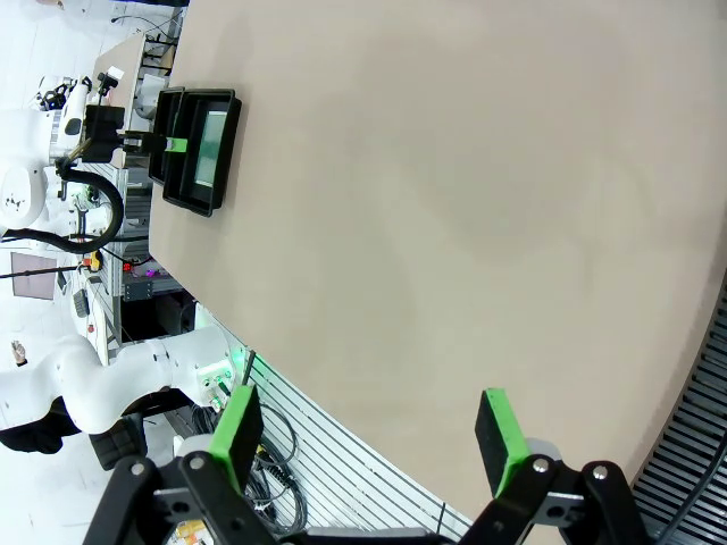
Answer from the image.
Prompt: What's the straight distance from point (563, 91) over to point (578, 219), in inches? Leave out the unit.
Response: 4.0

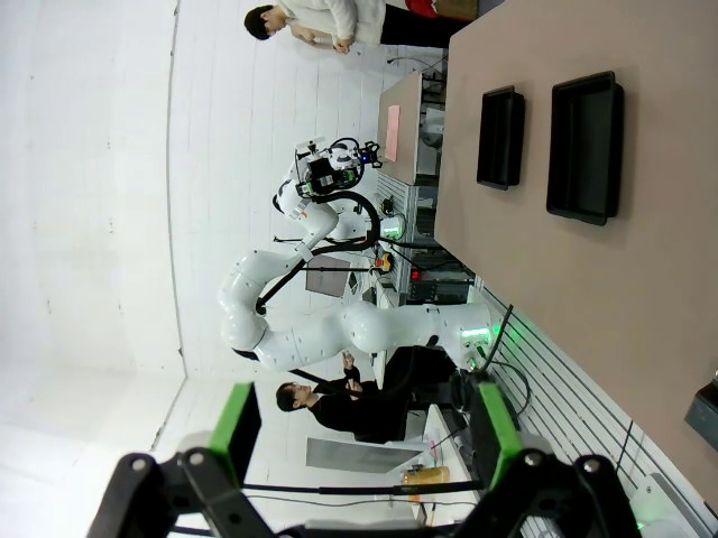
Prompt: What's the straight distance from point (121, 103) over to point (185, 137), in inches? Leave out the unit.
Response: 28.7

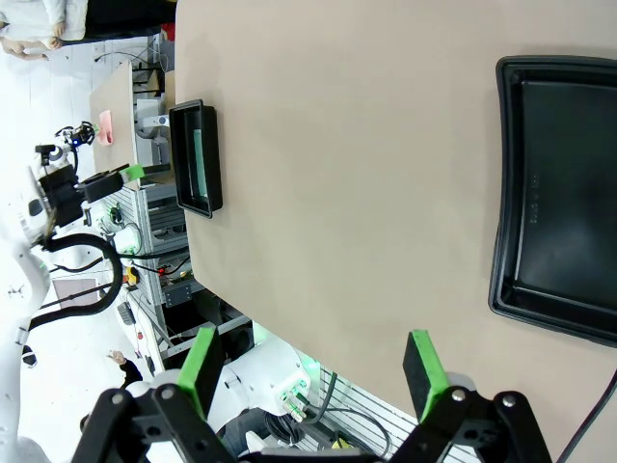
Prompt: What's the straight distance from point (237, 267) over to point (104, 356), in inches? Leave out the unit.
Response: 117.0

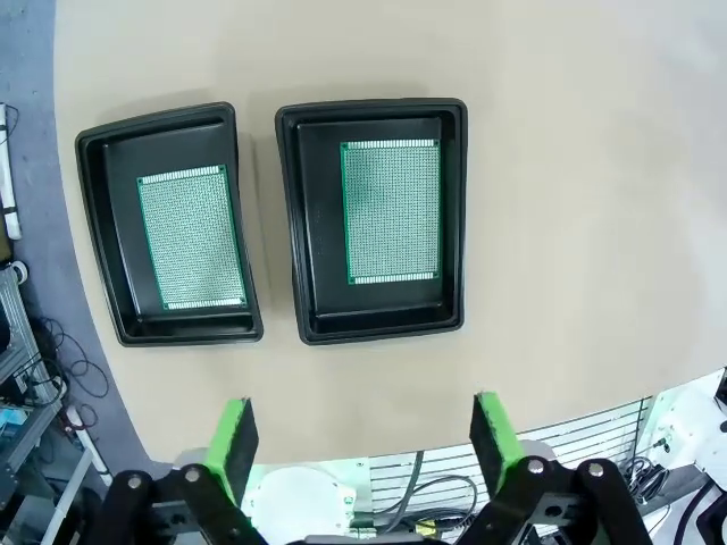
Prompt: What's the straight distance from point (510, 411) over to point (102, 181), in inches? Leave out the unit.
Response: 18.5

